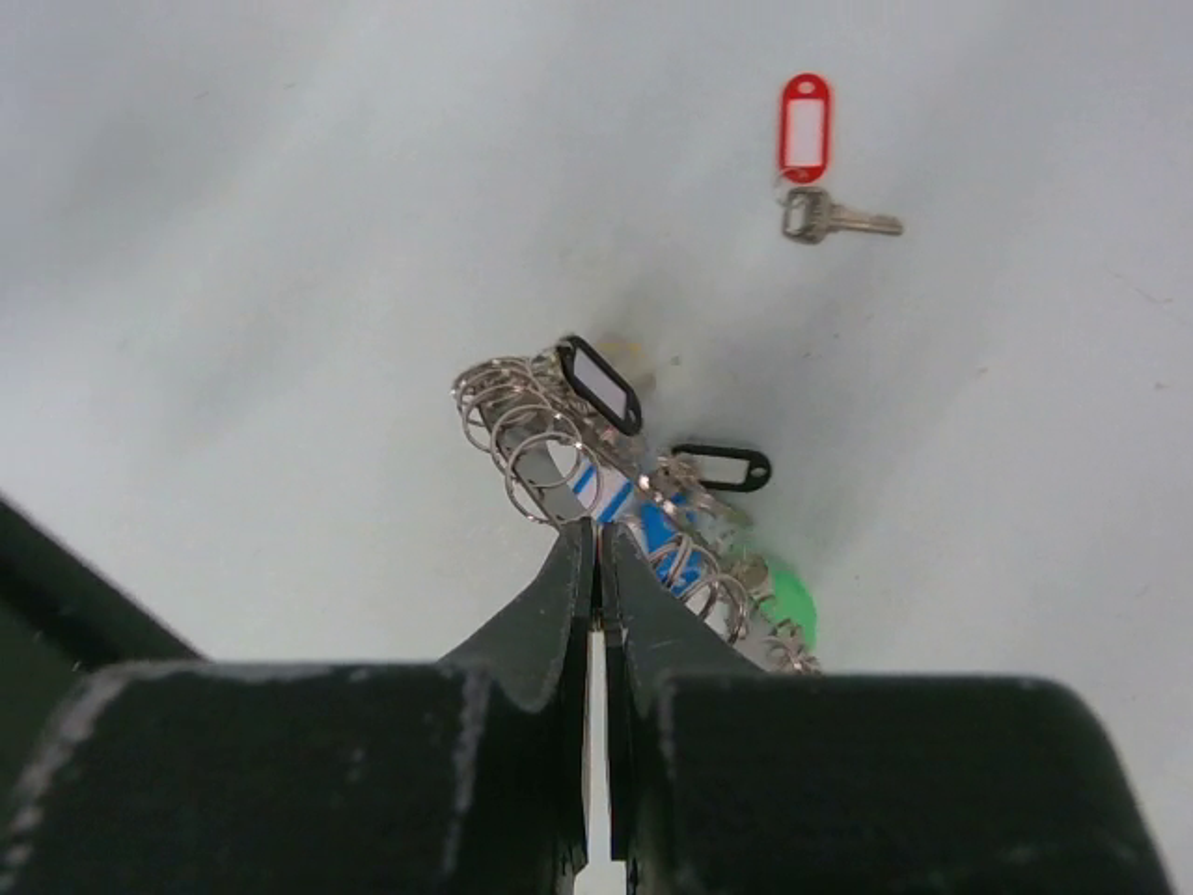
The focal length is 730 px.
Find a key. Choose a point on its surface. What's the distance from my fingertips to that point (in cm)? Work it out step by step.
Where the fingertips would meet: at (599, 534), depth ~ 14.9 cm
Key: at (813, 215), depth ~ 33.1 cm
Forward = object depth - fingertip depth = 33.1 - 14.9 = 18.2 cm
Right of the fingertips ~ 9.6 cm
Down from the fingertips ~ -12.5 cm
Straight-line distance = sqrt(forward**2 + right**2 + down**2) = sqrt(18.2**2 + 9.6**2 + (-12.5)**2) = 24.1 cm
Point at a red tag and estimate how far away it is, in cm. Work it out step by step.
Location: (806, 112)
Edges: (802, 183), (808, 73)
Size in the image = sqrt((808 - 802)**2 + (183 - 73)**2) = 110 px
True size ~ 5.1 cm
Distance = focal length * true size / size in the image = 730 * 5.1 / 110 = 33.8 cm
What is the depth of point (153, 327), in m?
0.353
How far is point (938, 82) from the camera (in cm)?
32.6
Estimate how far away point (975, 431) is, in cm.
32.7
